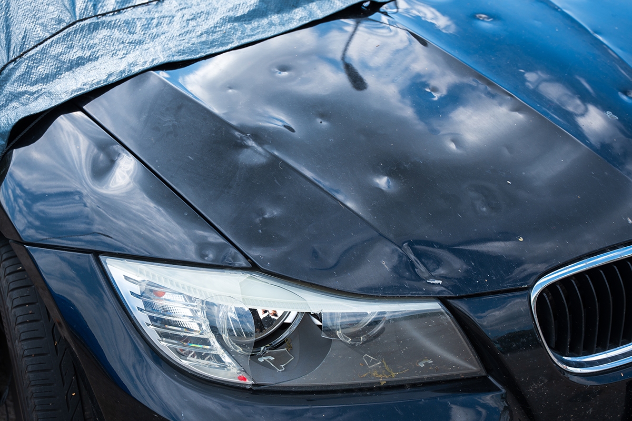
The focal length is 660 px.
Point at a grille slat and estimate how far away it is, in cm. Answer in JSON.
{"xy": [616, 304], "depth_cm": 84.8}
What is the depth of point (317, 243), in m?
0.79
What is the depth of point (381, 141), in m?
0.89
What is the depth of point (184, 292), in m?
0.78
